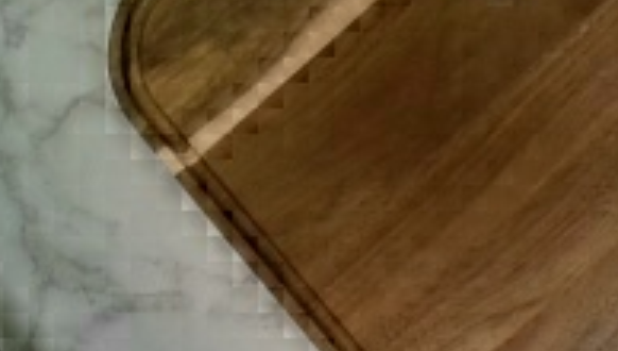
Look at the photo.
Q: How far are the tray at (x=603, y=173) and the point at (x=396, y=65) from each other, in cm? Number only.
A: 10.7
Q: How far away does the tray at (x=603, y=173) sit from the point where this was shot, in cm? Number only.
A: 42.2
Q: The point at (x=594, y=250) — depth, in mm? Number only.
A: 419
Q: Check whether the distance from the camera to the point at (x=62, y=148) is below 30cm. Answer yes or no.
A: No.
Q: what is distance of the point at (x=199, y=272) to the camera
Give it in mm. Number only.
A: 480
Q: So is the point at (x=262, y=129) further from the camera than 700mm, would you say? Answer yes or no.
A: No.
